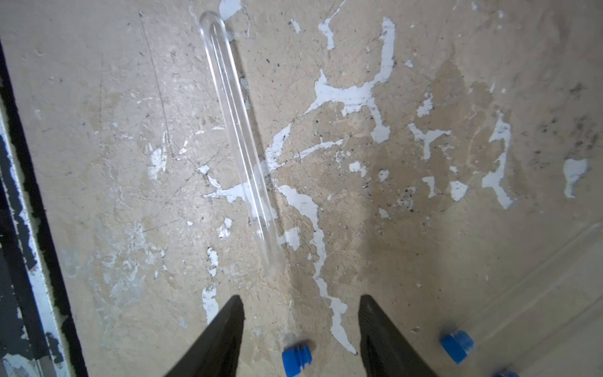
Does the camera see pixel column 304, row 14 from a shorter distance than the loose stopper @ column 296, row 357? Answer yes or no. Yes
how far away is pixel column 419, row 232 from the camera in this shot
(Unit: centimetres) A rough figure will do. 16 cm
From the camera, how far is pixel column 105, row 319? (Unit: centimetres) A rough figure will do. 15 cm
